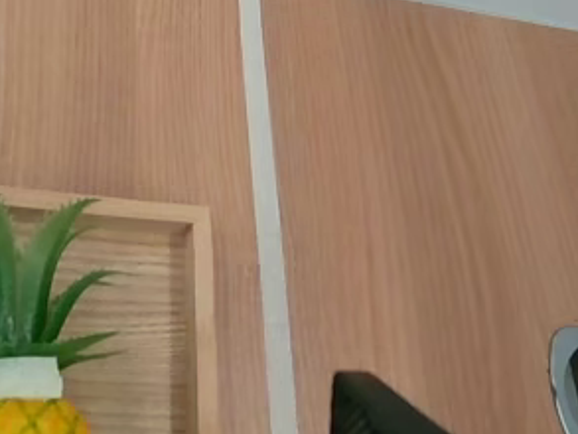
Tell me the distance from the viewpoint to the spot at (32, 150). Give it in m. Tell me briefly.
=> Roughly 0.320 m from the viewpoint.
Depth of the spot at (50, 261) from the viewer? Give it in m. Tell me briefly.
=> Looks like 0.248 m.
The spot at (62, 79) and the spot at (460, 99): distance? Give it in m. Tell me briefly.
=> About 0.216 m apart.
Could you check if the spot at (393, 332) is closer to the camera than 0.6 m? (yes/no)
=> yes
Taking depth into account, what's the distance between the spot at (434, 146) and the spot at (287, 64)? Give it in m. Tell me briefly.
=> ~0.089 m
